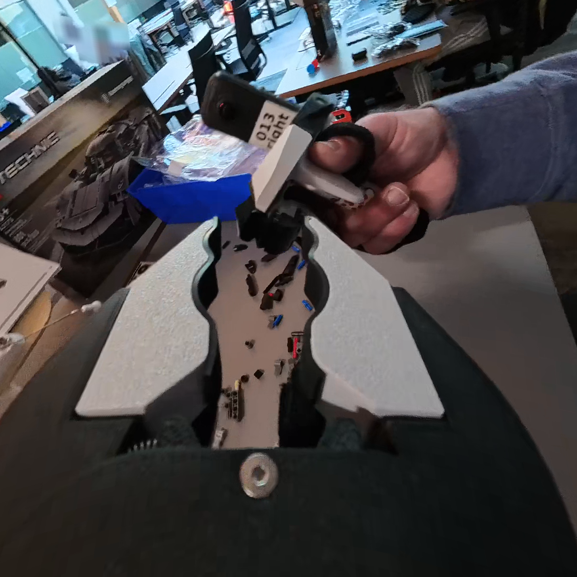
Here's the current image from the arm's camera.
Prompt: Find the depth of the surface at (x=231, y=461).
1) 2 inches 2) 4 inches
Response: 1

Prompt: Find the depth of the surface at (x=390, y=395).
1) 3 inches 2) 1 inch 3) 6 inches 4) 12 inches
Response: 1

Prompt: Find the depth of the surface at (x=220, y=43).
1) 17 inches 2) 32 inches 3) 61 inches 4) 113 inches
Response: 4

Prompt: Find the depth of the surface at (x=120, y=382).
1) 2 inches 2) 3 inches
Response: 2

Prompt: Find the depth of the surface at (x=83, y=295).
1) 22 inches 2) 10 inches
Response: 1

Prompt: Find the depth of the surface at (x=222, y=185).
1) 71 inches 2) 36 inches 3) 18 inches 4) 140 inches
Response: 3

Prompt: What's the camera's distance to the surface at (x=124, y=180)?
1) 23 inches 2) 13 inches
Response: 1

